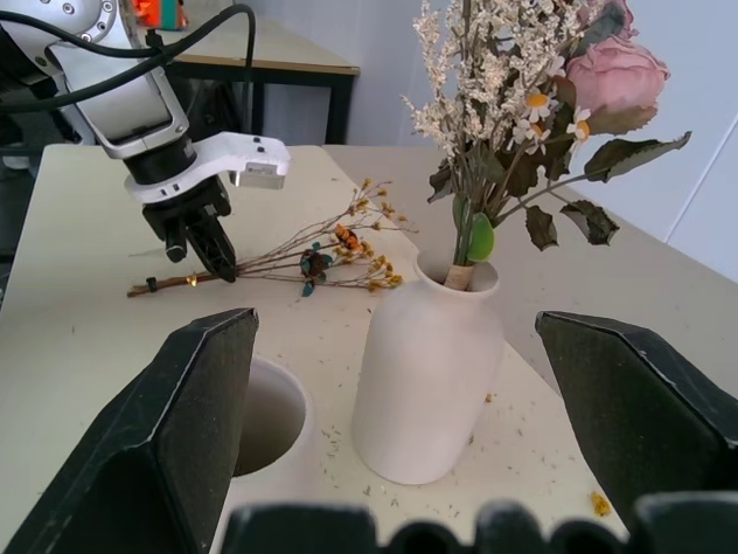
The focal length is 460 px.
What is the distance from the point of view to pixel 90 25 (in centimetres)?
26.9

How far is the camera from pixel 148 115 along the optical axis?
0.304 m

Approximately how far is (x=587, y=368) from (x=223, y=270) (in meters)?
0.380

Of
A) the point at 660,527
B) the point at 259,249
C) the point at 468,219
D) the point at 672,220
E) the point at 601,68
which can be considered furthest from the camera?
the point at 672,220

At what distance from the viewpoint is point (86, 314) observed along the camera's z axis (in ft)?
1.232

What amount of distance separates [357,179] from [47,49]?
492 mm

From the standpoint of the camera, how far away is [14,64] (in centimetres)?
27.4

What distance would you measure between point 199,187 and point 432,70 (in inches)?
8.51

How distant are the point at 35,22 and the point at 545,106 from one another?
28.1 centimetres

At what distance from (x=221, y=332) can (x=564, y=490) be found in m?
0.320

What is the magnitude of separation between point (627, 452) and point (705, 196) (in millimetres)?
675

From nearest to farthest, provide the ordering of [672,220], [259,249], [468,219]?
1. [468,219]
2. [259,249]
3. [672,220]

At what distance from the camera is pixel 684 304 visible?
23.05 inches

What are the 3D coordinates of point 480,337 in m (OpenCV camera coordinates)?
(0.060, 0.032, 0.250)

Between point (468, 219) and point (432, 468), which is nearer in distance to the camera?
point (468, 219)

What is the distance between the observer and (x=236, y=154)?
34.6 centimetres

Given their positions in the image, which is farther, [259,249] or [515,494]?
[259,249]

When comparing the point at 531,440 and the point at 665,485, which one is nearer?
the point at 665,485

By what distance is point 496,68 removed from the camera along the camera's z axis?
0.622ft

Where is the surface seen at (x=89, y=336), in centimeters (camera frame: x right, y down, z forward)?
(-22.2, 4.7, 35.8)

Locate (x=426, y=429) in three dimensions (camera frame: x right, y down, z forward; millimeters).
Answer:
(33, 88, 267)

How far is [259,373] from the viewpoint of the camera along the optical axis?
0.184 m

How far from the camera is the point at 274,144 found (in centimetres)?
37.3
